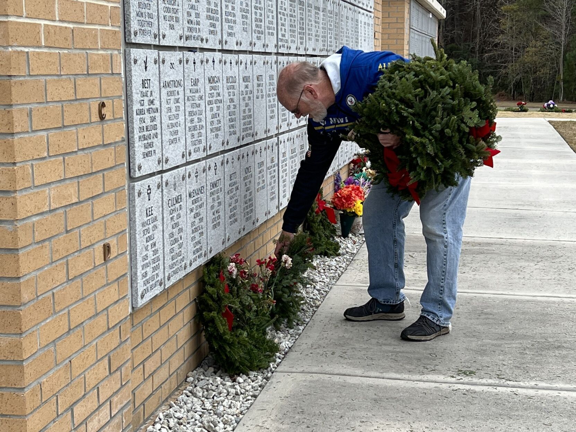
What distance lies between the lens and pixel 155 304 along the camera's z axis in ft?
11.0

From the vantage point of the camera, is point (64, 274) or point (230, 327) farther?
point (230, 327)

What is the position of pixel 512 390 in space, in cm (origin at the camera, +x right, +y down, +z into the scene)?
(107, 83, 364)

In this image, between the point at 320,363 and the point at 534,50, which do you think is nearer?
the point at 320,363

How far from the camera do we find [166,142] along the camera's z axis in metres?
3.34

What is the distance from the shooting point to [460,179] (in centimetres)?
427

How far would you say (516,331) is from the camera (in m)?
4.49

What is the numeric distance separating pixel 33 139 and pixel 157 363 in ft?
4.93

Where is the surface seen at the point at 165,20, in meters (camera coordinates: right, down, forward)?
(-0.53, -0.84, 3.27)

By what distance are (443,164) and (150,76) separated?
5.23 ft

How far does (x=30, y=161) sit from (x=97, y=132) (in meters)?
0.45

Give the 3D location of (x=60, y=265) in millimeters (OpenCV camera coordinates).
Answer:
(-720, 156, 2420)

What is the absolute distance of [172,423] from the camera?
3.30 m

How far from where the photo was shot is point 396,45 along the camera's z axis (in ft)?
44.1

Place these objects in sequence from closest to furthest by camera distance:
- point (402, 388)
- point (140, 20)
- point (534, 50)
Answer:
point (140, 20) → point (402, 388) → point (534, 50)

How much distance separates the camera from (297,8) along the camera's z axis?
5.70 m

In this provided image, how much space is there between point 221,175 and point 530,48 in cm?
4884

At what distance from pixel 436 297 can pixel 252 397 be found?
1312 millimetres

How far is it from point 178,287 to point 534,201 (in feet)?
21.2

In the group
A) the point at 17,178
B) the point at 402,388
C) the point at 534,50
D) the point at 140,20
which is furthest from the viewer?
the point at 534,50

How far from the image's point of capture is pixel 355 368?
12.8 ft

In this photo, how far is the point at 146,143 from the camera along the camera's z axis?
10.3ft

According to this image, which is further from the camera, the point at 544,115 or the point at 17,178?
the point at 544,115
